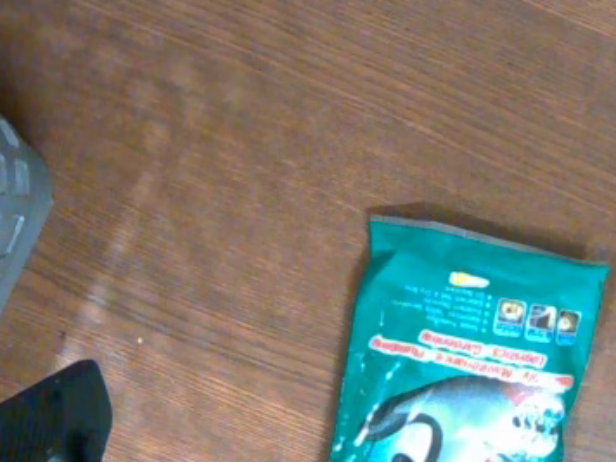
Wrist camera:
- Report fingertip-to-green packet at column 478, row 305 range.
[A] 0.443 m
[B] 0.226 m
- B
